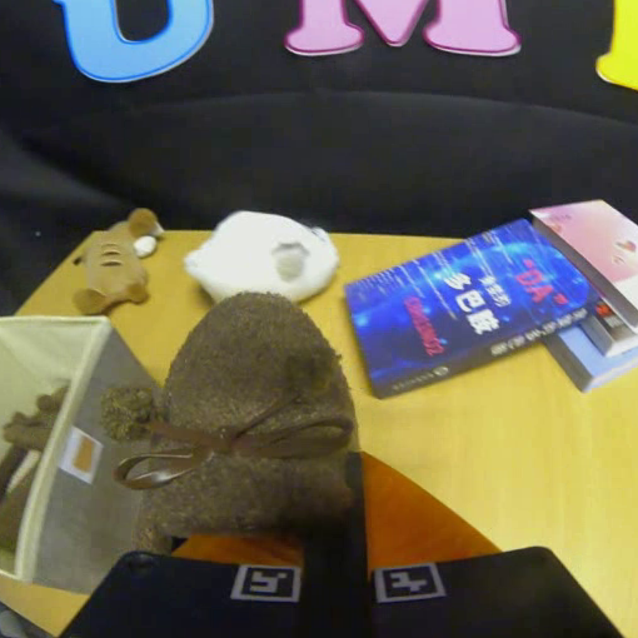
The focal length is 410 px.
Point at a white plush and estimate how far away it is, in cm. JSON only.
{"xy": [264, 257], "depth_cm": 48.0}
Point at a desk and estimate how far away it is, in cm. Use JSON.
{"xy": [594, 477], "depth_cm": 31.4}
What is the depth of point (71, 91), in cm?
57.0
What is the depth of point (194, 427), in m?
0.12
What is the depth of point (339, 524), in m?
0.10
